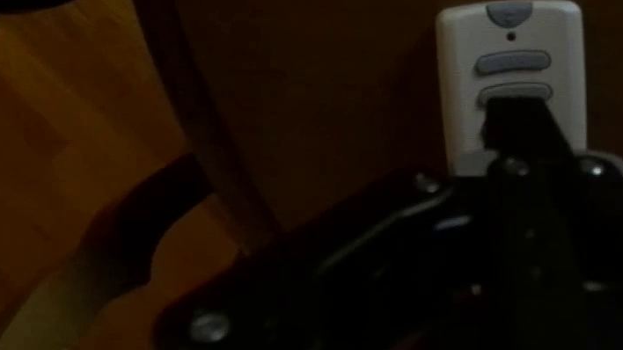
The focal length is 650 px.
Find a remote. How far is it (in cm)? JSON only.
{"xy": [514, 78], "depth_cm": 22.2}
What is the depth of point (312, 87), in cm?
24.7
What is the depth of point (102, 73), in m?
1.015
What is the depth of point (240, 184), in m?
0.257
